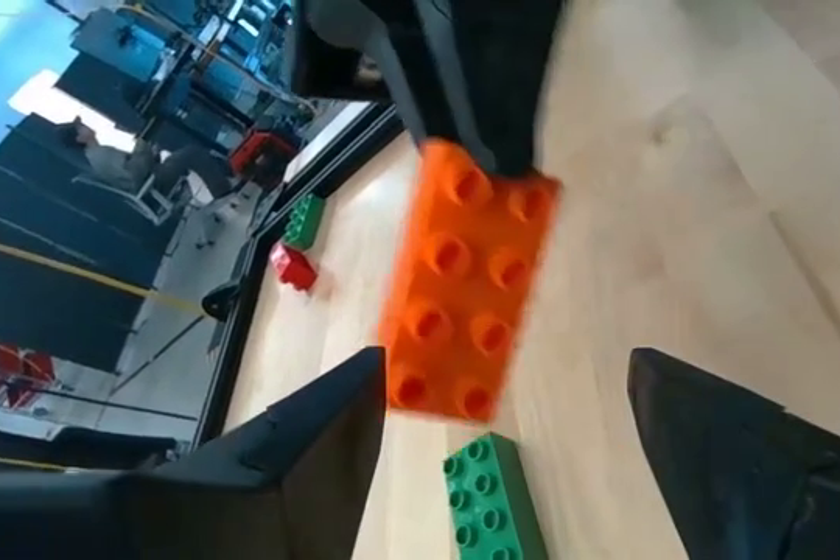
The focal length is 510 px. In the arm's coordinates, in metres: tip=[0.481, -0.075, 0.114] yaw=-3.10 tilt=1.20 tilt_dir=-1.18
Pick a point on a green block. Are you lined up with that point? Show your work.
Green block: pixel (498, 531)
Where the gripper would land if lowered vertically: (718, 503)
Offset right in the picture ≈ -0.083 m
Offset up in the picture ≈ 0.001 m
Picture right, in the arm's axes = (cos(yaw), sin(yaw)) = (cos(-3.10), sin(-3.10)) = (-0.999, -0.042)
Picture up, in the arm's axes = (-sin(yaw), cos(yaw)) = (0.042, -0.999)
Move = offset right × picture right + offset up × picture up = -0.083 × (-0.999, -0.042) + 0.001 × (0.042, -0.999) = (0.083, 0.002) m
New position = tip + move = (0.481, -0.075) + (0.083, 0.002) = (0.564, -0.073) m
Length of the move = √(0.083² + 0.002²) = 0.083 m
Lined up (within 0.02 m)? 0.083 ≥ 0.02, so no
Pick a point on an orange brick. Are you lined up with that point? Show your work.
Orange brick: pixel (481, 218)
Where the gripper would land if lowered vertically: (718, 503)
Offset right in the picture ≈ 0.007 m (measured parallel to the ground, though from here the point appears left of the landing spot)
Offset up in the picture ≈ 0.028 m
Picture right, in the arm's axes = (cos(yaw), sin(yaw)) = (cos(-3.10), sin(-3.10)) = (-0.999, -0.042)
Picture up, in the arm's axes = (-sin(yaw), cos(yaw)) = (0.042, -0.999)
Move = offset right × picture right + offset up × picture up = 0.007 × (-0.999, -0.042) + 0.028 × (0.042, -0.999) = (-0.006, -0.028) m
New position = tip + move = (0.481, -0.075) + (-0.006, -0.028) = (0.475, -0.103) m
Length of the move = √((-0.006)² + (-0.028)²) = 0.029 m
Lined up (within 0.02 m)? 0.029 ≥ 0.02, so no
